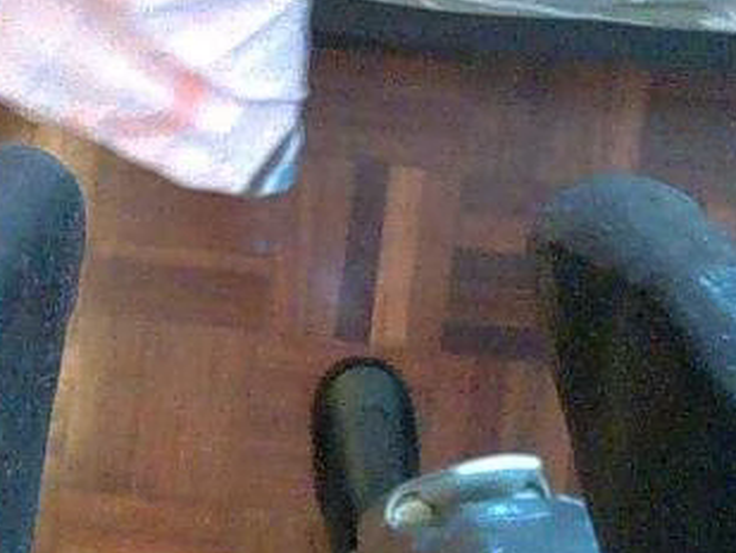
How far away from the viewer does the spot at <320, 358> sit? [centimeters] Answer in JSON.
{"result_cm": 67.6}
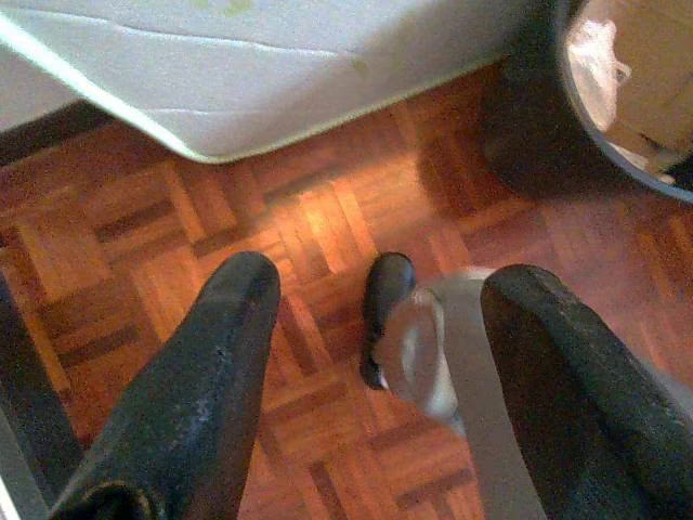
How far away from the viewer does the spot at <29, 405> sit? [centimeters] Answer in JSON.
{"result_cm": 60.9}
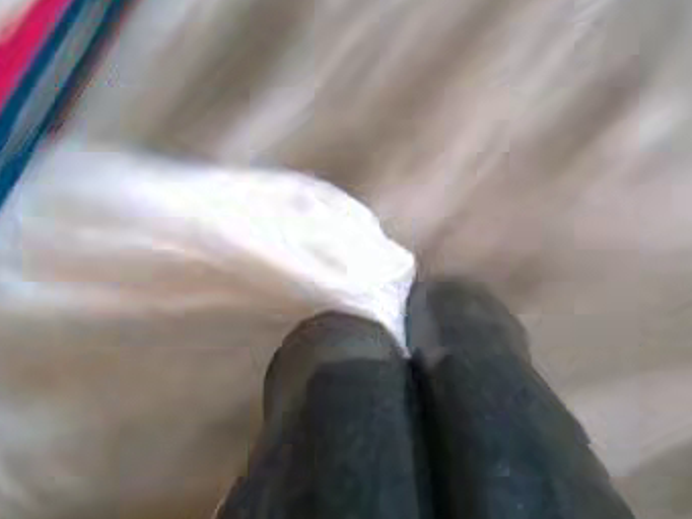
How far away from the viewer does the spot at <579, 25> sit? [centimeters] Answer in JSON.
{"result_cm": 12.5}
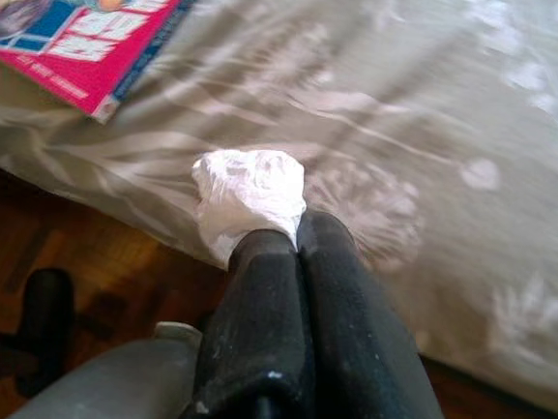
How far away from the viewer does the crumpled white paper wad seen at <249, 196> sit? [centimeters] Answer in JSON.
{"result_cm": 9.4}
